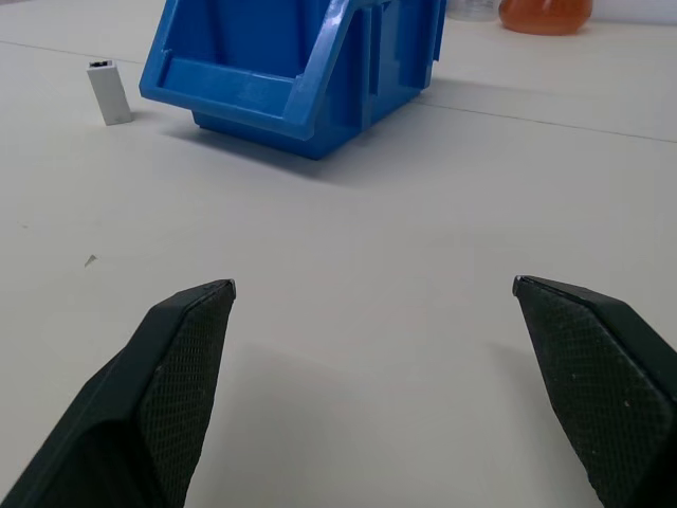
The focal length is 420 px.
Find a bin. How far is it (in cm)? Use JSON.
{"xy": [282, 95], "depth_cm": 19.6}
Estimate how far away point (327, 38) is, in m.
0.190
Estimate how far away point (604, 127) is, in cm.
25.7
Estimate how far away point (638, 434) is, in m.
0.061
